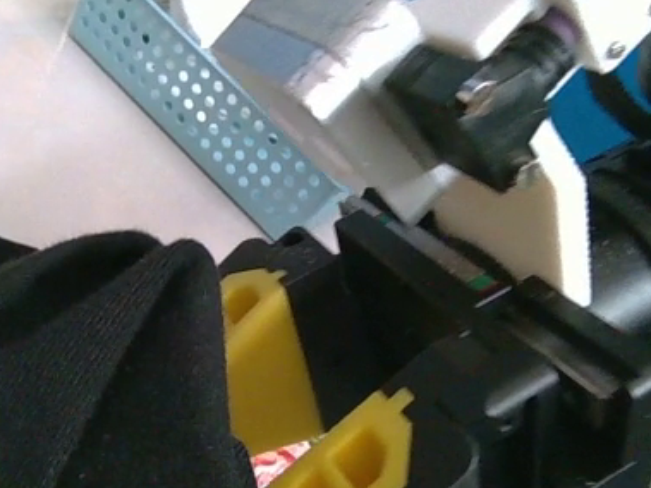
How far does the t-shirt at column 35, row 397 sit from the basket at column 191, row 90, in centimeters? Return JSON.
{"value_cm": 48.4}

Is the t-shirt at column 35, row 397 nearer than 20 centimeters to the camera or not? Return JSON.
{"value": true}

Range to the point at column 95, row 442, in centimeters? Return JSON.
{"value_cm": 7.8}

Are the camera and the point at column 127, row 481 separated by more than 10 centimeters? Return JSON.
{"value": false}

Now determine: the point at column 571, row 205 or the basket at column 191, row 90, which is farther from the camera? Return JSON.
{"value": "basket at column 191, row 90"}

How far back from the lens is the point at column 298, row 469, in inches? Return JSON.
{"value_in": 5.1}

